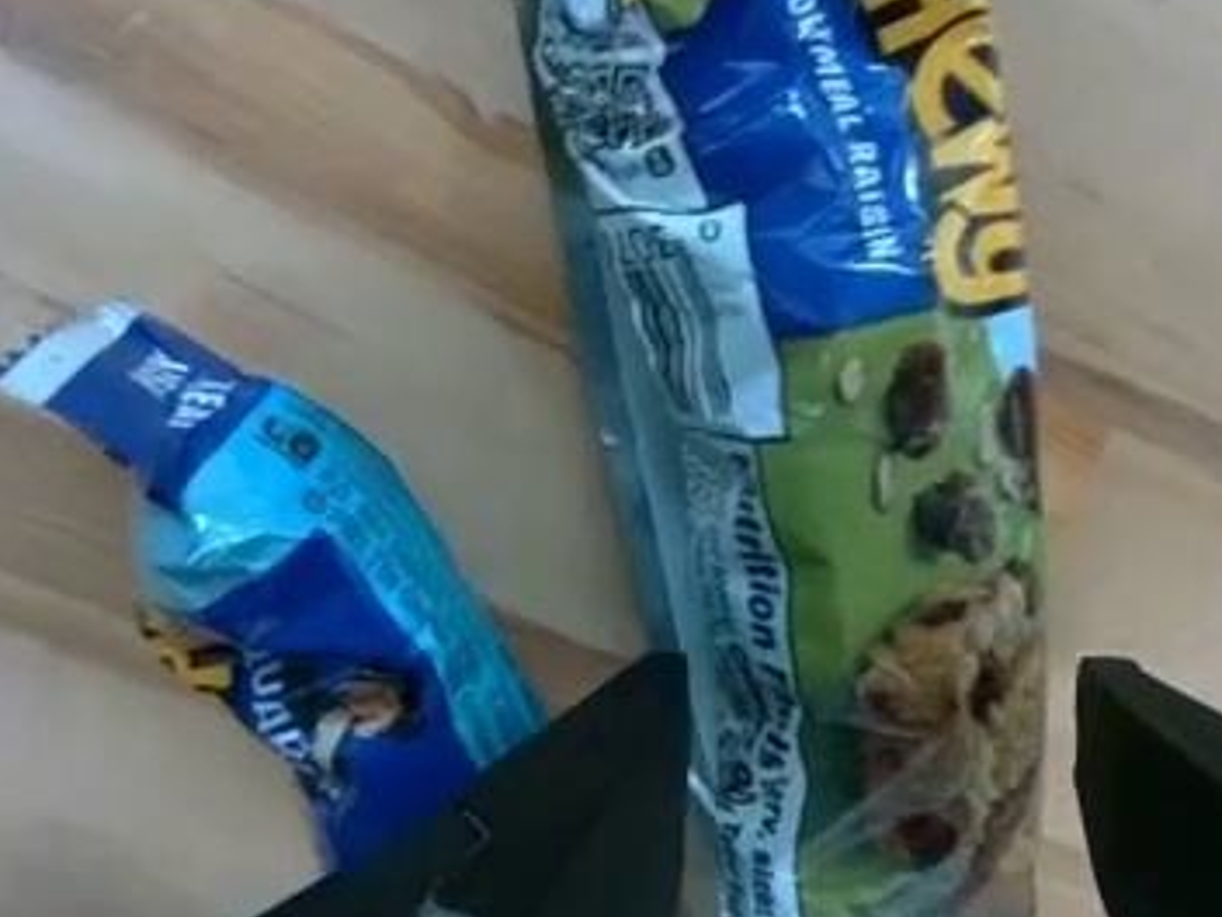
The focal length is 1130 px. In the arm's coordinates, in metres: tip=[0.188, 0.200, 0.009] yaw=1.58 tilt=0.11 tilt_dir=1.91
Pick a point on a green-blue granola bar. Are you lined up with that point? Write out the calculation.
Green-blue granola bar: pixel (824, 498)
Going straight down, the gripper lands at: (885, 705)
Offset right in the picture ≈ -0.008 m
Offset up in the picture ≈ 0.026 m
Picture right, in the arm's axes = (cos(yaw), sin(yaw)) = (cos(1.58), sin(1.58)) = (-0.009, 1.000)
Picture up, in the arm's axes = (-sin(yaw), cos(yaw)) = (-1.000, -0.009)
Move = offset right × picture right + offset up × picture up = -0.008 × (-0.009, 1.000) + 0.026 × (-1.000, -0.009) = (-0.026, -0.008) m
New position = tip + move = (0.188, 0.200) + (-0.026, -0.008) = (0.162, 0.192) m
Distance to move = √((-0.026)² + (-0.008)²) = 0.027 m
Lined up (within 0.02 m)? 0.027 ≥ 0.02, so no
